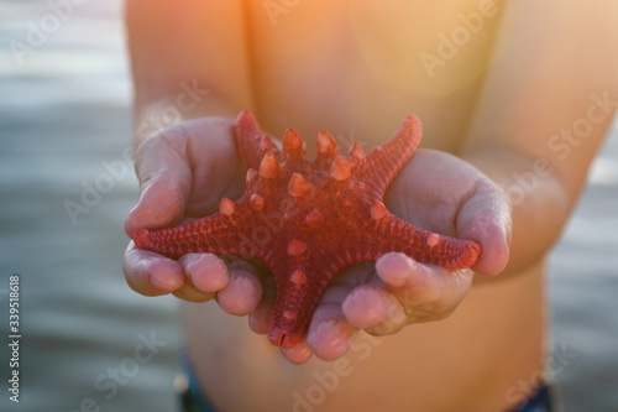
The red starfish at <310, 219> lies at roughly 380 mm from the camera.
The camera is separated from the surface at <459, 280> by 362 mm.
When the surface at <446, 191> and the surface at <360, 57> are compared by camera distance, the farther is the surface at <360, 57>.
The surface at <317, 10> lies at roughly 470 mm from the camera.
